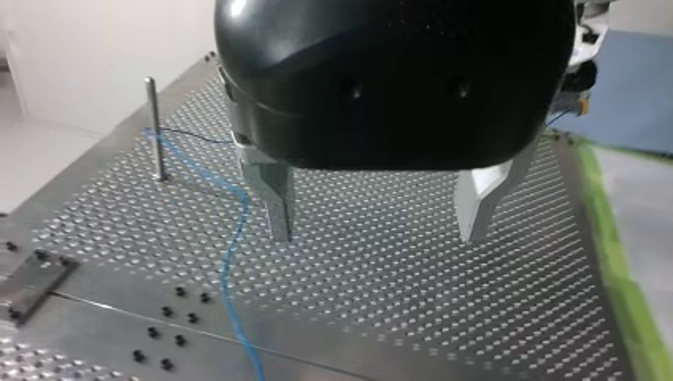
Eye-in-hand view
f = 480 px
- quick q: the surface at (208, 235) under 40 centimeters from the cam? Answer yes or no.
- No
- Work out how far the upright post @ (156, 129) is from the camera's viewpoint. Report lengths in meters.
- ~0.667 meters
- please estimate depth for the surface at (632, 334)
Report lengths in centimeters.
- ~60.7 centimeters
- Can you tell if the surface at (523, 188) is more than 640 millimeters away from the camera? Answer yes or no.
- Yes
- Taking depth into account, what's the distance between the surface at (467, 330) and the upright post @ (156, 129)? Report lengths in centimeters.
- ~48.7 centimeters
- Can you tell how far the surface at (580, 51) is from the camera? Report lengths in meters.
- ~0.623 meters
